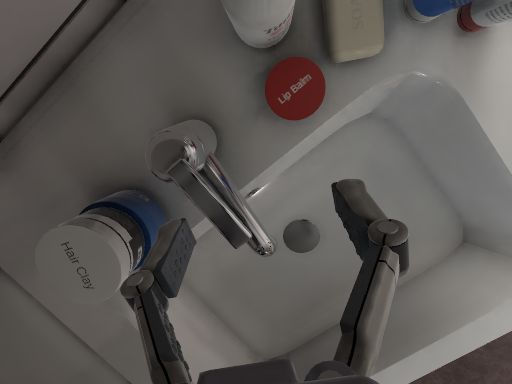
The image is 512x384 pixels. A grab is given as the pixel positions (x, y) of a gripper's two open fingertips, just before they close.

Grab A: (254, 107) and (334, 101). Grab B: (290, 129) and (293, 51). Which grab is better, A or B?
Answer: A

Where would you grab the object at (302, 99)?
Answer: [[264, 119], [322, 61]]

